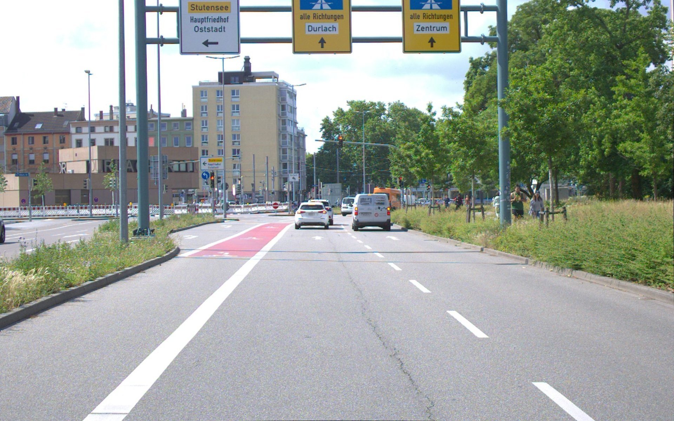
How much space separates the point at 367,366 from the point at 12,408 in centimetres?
332

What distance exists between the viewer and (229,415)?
8.08 meters

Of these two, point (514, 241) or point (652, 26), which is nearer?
point (514, 241)

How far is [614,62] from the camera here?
6570 centimetres

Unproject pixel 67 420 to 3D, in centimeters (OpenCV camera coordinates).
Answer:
(-176, 140, 791)

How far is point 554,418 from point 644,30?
2396 inches

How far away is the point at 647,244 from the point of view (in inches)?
722

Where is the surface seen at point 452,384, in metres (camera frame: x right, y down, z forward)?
(0.94, 1.42, 9.60)

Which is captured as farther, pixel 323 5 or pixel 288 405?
pixel 323 5

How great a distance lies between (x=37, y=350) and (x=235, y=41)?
24.5 meters

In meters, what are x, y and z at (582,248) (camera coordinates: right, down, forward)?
(4.56, 0.78, 22.10)

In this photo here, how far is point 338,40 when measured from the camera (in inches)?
1389

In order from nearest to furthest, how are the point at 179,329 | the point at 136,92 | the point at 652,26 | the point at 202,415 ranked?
the point at 202,415 < the point at 179,329 < the point at 136,92 < the point at 652,26

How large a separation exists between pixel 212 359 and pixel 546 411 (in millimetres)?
3529

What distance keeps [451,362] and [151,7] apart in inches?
1017

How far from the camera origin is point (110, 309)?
15.1 metres

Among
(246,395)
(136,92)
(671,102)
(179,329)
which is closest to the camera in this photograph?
(246,395)

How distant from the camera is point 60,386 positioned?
9.26 m

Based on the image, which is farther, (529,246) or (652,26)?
(652,26)

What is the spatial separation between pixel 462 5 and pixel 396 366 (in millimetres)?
26218

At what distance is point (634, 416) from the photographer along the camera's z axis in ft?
27.0

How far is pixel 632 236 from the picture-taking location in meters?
19.2

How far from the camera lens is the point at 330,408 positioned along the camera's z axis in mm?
8389
